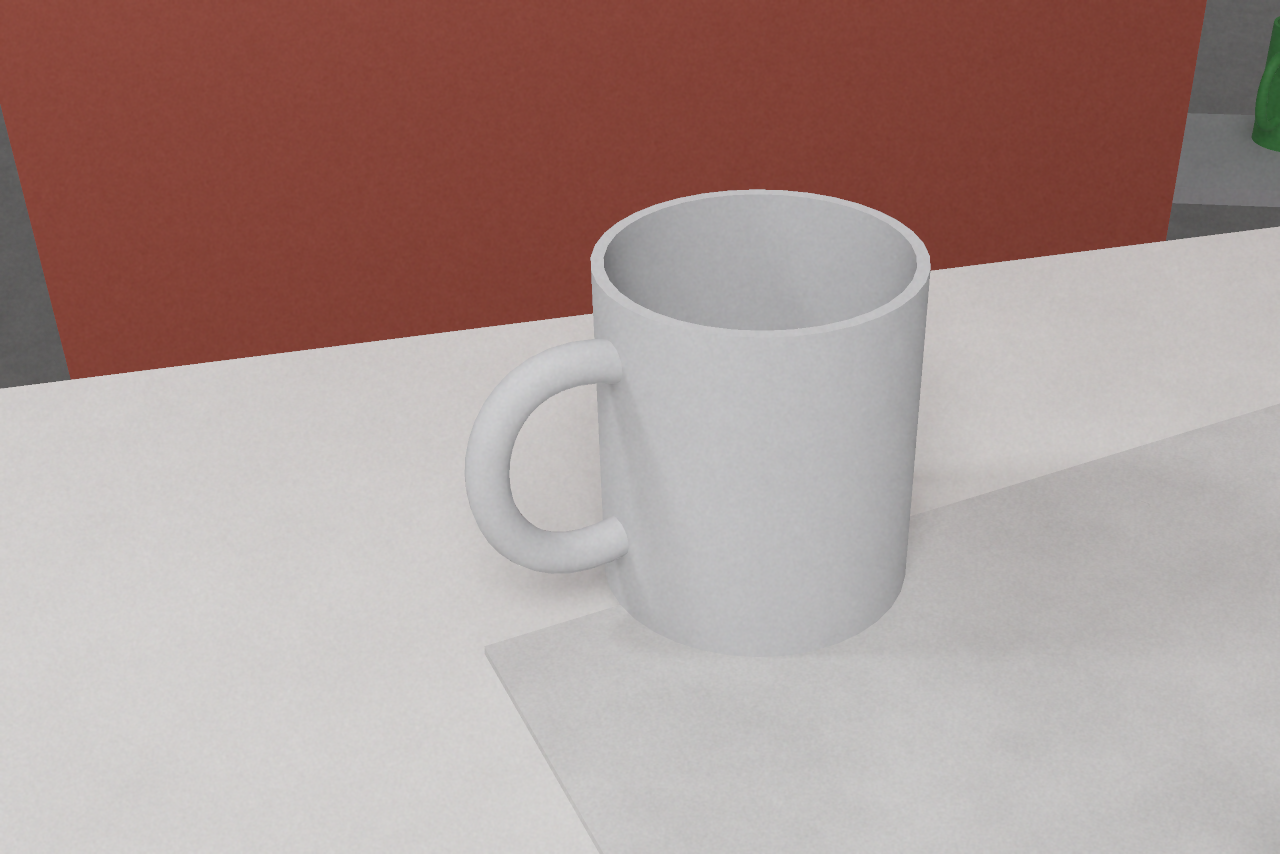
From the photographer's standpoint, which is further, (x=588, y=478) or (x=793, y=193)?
(x=588, y=478)

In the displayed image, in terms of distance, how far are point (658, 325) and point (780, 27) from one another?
0.43 m

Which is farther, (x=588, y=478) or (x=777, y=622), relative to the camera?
(x=588, y=478)

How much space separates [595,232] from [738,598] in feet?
1.37

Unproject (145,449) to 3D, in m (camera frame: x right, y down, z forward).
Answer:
(-0.146, 0.007, 0.452)

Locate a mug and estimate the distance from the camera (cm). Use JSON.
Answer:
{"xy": [735, 423], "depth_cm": 32.9}

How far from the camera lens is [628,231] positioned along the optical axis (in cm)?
36.7

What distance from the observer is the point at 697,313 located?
0.39 m

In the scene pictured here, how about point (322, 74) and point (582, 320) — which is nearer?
point (582, 320)

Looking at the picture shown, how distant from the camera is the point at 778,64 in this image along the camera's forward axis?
72.3 cm

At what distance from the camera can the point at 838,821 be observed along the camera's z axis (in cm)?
31.8

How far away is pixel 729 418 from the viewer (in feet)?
1.08

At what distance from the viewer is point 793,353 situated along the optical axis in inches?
12.56

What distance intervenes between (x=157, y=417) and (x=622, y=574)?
0.17 meters

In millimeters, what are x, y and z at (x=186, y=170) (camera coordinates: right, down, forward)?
(-203, -115, 686)

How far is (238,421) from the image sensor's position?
0.46 m

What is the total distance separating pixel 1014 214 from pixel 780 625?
49.1 cm

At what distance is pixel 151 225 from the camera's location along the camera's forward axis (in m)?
0.69
